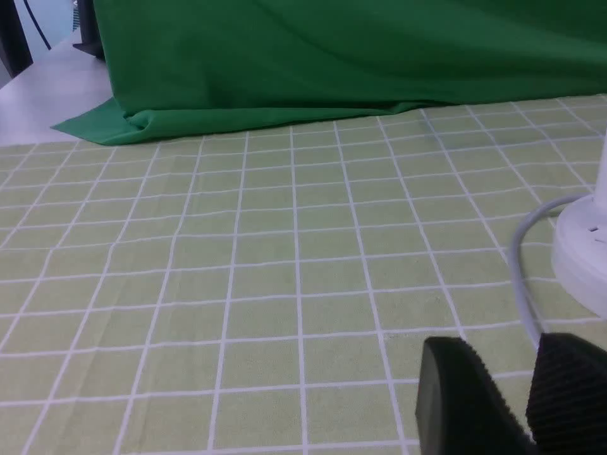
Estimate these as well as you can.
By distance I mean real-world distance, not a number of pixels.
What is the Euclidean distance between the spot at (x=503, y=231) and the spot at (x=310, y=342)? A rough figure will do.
A string stretched from the spot at (x=503, y=231) to the spot at (x=310, y=342) would measure 18 cm.
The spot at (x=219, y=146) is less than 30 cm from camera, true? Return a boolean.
false
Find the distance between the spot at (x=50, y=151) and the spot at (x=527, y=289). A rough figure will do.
Measured in 3D, the distance from the spot at (x=50, y=151) to the spot at (x=527, y=289) is 51 cm.
